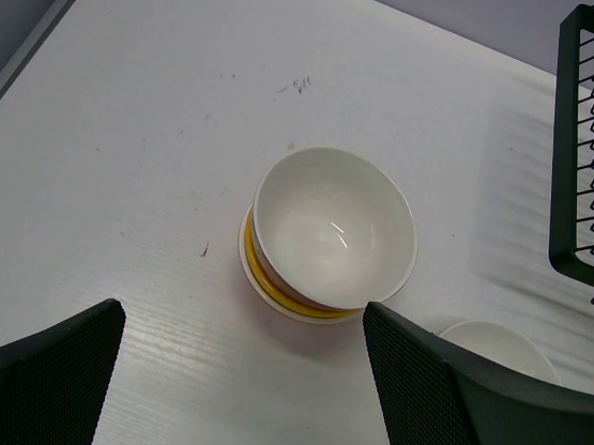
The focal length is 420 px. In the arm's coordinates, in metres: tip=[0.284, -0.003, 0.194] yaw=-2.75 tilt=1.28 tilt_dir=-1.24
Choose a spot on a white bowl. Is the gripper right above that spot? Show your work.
White bowl: pixel (335, 230)
Where the gripper would land: (203, 374)
Offset right in the image ≈ 0.090 m
Offset up in the image ≈ 0.103 m
Image right, in the arm's axes = (cos(yaw), sin(yaw)) = (cos(-2.75), sin(-2.75)) = (-0.924, -0.382)
Image up, in the arm's axes = (-sin(yaw), cos(yaw)) = (0.382, -0.924)
Move = offset right × image right + offset up × image up = 0.090 × (-0.924, -0.382) + 0.103 × (0.382, -0.924) = (-0.044, -0.130) m
Goal = tip + move = (0.284, -0.003) + (-0.044, -0.130) = (0.240, -0.133) m
Distance to move = √((-0.044)² + (-0.130)²) = 0.137 m
Lined up (within 0.02 m)? 0.137 ≥ 0.02, so no
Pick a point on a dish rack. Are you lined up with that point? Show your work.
Dish rack: pixel (575, 246)
Where the gripper would land: (203, 374)
Offset right in the image ≈ 0.221 m
Offset up in the image ≈ 0.070 m
Image right, in the arm's axes = (cos(yaw), sin(yaw)) = (cos(-2.75), sin(-2.75)) = (-0.924, -0.382)
Image up, in the arm's axes = (-sin(yaw), cos(yaw)) = (0.382, -0.924)
Move = offset right × image right + offset up × image up = 0.221 × (-0.924, -0.382) + 0.070 × (0.382, -0.924) = (-0.177, -0.149) m
Goal = tip + move = (0.284, -0.003) + (-0.177, -0.149) = (0.107, -0.152) m
Distance to move = √((-0.177)² + (-0.149)²) = 0.231 m
Lined up (within 0.02 m)? 0.231 ≥ 0.02, so no
